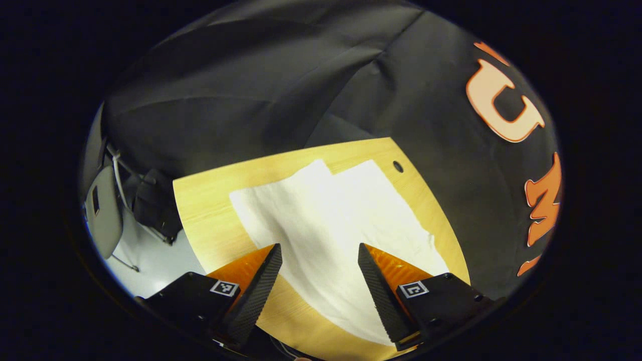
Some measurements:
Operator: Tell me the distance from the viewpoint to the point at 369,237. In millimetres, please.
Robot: ~314 millimetres
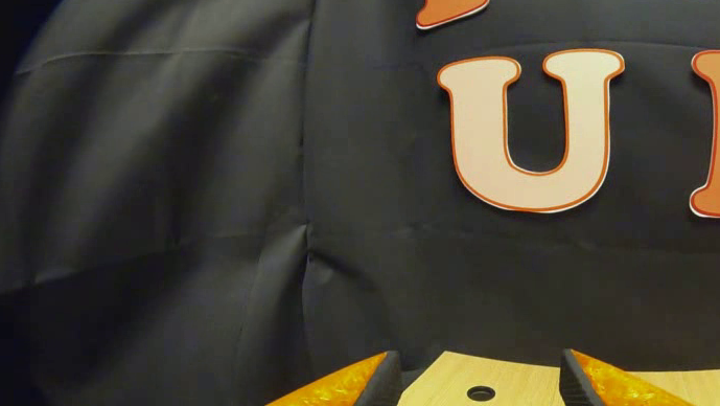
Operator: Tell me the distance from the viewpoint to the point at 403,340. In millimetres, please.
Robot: ~704 millimetres
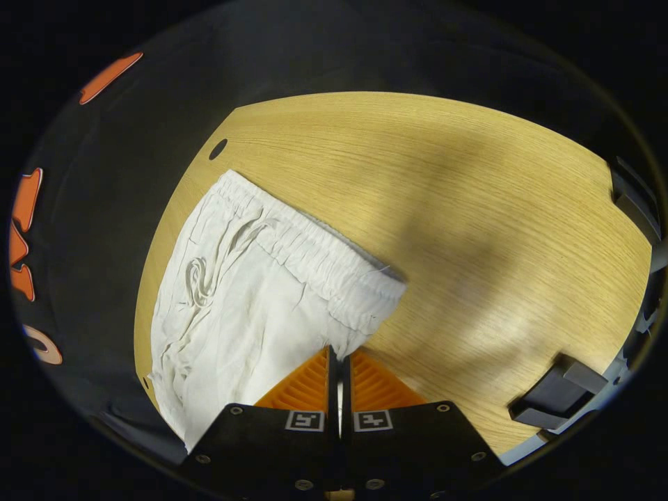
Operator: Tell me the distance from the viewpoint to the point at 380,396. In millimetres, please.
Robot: ~80 millimetres
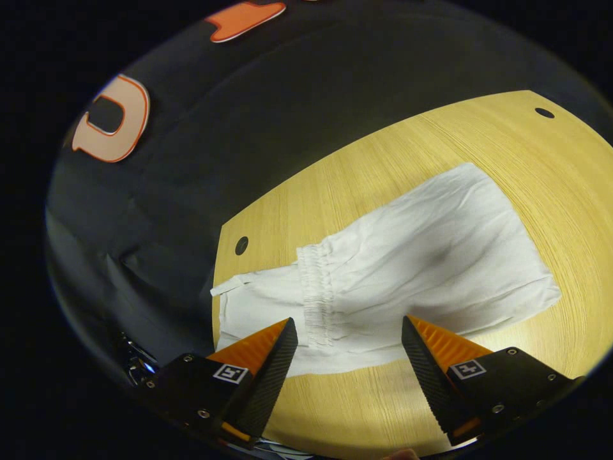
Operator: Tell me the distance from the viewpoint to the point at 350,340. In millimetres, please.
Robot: ~202 millimetres
